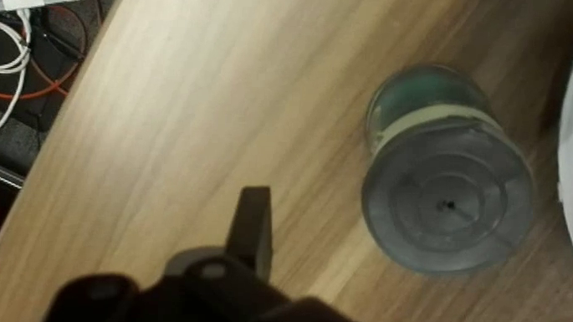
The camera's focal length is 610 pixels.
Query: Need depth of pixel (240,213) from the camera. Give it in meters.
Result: 0.141
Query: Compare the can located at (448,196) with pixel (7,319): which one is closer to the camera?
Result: can located at (448,196)
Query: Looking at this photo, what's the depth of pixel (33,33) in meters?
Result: 1.356
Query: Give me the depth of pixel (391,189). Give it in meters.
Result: 0.159
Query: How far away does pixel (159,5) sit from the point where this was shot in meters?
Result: 0.215
